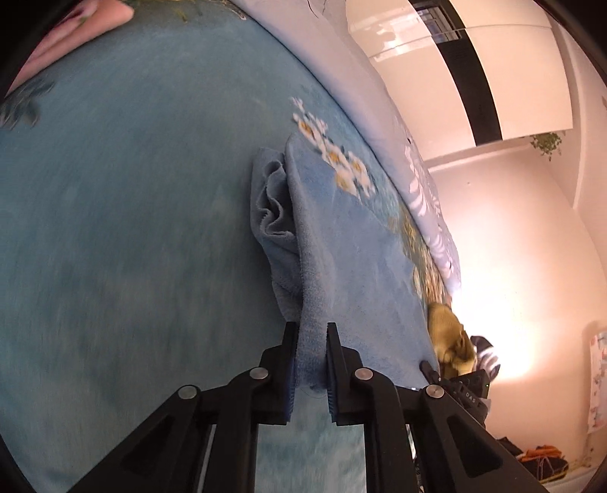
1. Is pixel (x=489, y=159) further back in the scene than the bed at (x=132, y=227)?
Yes.
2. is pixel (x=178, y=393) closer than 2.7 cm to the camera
No.
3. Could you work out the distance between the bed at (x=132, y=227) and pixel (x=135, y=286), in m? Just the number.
0.029
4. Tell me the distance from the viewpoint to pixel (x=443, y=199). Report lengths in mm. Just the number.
2867
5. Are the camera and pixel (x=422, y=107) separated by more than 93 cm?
Yes.
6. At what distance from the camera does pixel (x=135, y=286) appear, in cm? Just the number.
8.6
